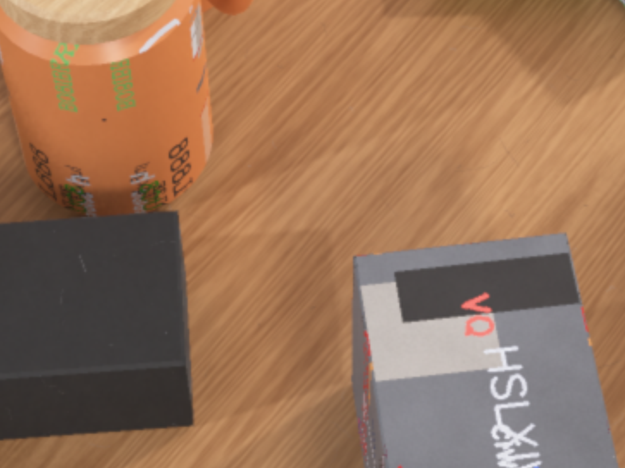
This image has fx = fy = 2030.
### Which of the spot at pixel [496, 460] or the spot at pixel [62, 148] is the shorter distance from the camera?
The spot at pixel [496, 460]

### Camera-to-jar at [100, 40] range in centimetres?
63.7 centimeters

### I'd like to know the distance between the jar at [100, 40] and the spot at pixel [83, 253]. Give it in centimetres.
7.3 centimeters

